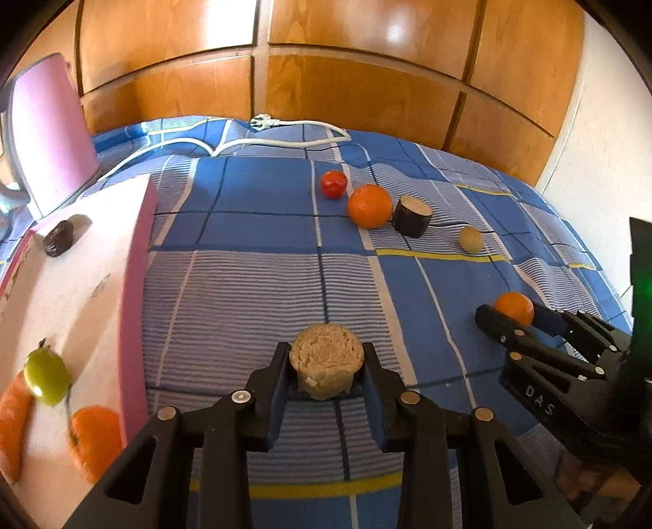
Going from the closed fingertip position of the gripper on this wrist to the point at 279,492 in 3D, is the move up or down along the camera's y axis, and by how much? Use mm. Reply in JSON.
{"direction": "down", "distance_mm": 56}

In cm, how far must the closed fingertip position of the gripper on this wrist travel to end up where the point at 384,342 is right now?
3.6

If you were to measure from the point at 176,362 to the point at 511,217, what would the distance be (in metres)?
0.41

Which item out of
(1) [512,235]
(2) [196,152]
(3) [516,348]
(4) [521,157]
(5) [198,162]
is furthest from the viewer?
(4) [521,157]

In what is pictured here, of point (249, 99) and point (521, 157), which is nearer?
point (249, 99)

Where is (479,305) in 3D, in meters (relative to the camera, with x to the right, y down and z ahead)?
(0.120, 0.017, 0.166)

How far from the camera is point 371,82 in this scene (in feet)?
1.07

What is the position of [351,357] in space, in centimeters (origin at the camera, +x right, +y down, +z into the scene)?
(1.2, 3.2, 10.3)

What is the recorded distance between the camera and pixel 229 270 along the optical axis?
0.16 m

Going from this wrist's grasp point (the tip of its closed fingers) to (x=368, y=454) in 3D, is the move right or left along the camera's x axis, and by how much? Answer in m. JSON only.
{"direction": "right", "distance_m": 0.021}

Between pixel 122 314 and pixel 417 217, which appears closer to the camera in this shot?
pixel 122 314

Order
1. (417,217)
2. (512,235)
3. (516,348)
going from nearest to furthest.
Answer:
(516,348), (417,217), (512,235)

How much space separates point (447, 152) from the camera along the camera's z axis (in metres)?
0.40

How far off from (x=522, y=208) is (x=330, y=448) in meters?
0.46

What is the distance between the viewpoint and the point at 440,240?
21.5cm

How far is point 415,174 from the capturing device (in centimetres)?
30.4

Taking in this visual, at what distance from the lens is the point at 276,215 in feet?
0.68

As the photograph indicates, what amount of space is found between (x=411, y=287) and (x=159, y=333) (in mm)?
168

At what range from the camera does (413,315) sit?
0.15 m

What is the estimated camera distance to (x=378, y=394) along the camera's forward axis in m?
0.08

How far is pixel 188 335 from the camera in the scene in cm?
12.4

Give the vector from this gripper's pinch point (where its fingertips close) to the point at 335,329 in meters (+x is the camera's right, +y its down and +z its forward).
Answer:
(0.005, -0.014, -0.017)

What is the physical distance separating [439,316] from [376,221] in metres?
0.09

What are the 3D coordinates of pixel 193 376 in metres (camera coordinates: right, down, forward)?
(-0.067, 0.048, 0.109)

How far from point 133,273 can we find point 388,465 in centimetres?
17.1

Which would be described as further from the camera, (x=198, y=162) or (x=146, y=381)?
(x=198, y=162)

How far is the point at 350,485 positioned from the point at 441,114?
56.0 centimetres
